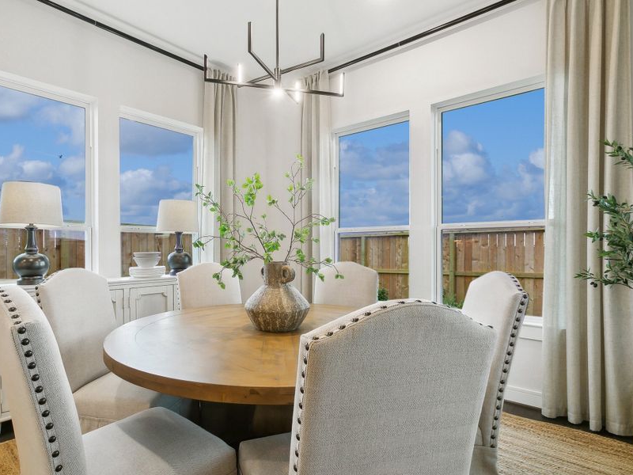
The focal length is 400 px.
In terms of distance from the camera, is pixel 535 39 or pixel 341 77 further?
pixel 535 39

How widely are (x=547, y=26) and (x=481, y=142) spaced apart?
88 centimetres

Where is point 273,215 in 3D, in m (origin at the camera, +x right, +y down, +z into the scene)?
(-0.49, -0.24, 4.43)

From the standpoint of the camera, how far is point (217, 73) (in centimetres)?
374

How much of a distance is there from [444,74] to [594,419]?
2624 millimetres

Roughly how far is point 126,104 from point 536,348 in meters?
3.71

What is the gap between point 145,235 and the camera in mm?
3550

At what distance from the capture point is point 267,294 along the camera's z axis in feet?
5.56

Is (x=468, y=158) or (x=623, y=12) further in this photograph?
(x=468, y=158)

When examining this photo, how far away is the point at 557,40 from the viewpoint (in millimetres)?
2779

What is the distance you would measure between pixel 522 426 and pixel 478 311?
1561 mm

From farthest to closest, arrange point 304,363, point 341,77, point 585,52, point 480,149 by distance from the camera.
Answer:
point 480,149 > point 585,52 > point 341,77 > point 304,363

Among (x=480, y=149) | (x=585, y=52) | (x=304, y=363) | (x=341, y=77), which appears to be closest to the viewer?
(x=304, y=363)

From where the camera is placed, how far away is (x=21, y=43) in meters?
2.66

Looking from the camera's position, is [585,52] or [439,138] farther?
[439,138]

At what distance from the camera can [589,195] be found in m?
2.52

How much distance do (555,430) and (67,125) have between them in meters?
4.04

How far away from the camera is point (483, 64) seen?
3.17 m

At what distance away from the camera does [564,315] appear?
2765 mm

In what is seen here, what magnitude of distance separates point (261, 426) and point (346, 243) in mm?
2642

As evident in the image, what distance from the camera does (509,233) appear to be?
321cm

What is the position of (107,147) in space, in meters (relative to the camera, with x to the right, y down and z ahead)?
(-1.74, -0.75, 3.21)

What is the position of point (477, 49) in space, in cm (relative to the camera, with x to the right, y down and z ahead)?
(122, -144, 319)
